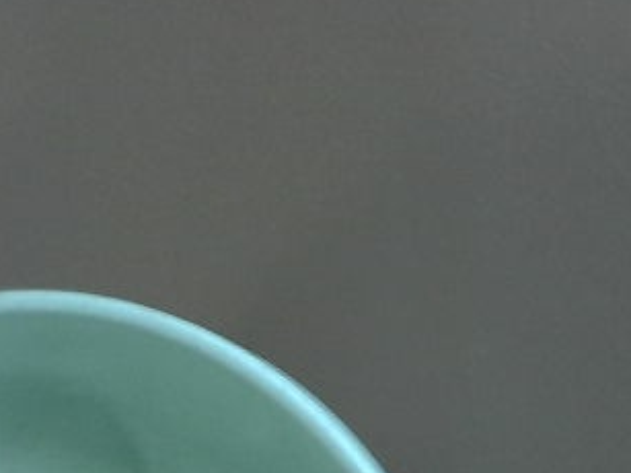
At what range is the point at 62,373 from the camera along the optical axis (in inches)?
7.55

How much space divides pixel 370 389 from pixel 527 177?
57 millimetres

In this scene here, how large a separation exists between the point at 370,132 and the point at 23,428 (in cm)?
9.4

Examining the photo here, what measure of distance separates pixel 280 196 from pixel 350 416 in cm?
5.1

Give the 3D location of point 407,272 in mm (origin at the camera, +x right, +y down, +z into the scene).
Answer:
(20, 8, 207)

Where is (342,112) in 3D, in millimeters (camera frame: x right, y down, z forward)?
(6, -28, 213)

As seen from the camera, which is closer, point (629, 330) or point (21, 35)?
point (629, 330)

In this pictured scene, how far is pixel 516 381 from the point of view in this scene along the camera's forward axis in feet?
0.656

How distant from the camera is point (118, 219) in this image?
0.227 m

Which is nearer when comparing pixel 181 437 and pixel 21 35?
pixel 181 437

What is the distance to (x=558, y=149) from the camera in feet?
0.655

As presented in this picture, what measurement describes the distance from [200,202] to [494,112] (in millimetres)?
70

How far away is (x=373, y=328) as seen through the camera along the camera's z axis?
0.209 m

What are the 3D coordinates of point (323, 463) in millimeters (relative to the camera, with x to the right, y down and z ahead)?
(2, 47, 200)

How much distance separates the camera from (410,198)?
0.682ft

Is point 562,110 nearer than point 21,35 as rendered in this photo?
Yes

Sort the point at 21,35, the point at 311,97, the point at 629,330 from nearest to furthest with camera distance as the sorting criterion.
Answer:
the point at 629,330 < the point at 311,97 < the point at 21,35

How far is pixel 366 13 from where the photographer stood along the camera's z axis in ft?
0.698

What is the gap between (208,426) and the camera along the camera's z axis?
0.198 metres

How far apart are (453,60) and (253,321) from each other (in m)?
0.073

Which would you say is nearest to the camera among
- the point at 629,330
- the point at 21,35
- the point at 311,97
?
the point at 629,330

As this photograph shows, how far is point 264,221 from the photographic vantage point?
0.217 meters

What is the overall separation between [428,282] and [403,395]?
0.081 ft
